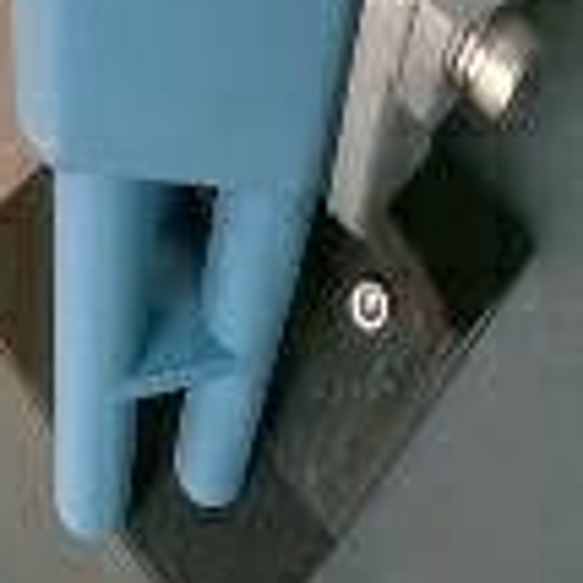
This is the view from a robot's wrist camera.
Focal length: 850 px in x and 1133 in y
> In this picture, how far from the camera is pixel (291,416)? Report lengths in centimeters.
Approximately 23.3 cm.
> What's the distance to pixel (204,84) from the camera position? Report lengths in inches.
Approximately 5.0 in.
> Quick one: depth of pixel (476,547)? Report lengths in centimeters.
Approximately 22.5 cm.
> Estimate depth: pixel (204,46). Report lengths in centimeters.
Approximately 12.2 cm.
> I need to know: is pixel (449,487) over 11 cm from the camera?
Yes.
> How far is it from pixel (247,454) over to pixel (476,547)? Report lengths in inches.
Approximately 2.3 in.
